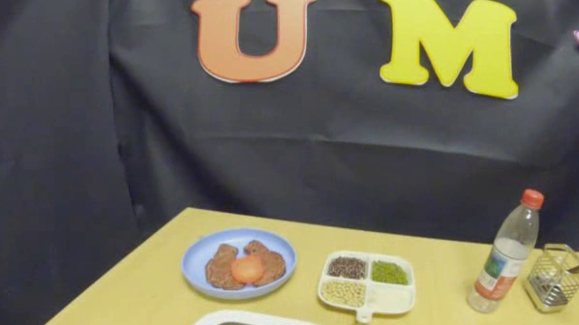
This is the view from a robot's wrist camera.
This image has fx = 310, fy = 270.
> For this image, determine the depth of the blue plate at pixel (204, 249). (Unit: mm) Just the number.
551
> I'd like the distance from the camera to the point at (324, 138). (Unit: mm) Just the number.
759
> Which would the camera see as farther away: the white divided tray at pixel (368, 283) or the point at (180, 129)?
point at (180, 129)
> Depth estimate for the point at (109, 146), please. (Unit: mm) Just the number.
757
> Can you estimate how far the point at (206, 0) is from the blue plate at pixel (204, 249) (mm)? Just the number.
730
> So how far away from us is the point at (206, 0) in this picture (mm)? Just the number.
721
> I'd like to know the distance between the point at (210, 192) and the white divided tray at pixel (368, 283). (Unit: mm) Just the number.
536
